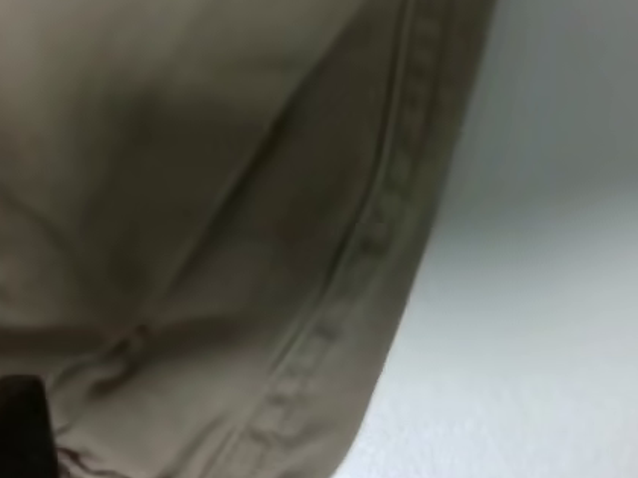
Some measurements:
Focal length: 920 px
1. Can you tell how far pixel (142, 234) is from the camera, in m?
Approx. 0.165 m
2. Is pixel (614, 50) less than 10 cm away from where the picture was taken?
Nope
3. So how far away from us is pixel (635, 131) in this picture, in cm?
Approx. 17.9 cm
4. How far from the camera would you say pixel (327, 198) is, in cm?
Approx. 16.4 cm
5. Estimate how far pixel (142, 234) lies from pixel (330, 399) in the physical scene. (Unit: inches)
Approx. 1.9 in
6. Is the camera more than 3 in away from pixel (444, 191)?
Yep
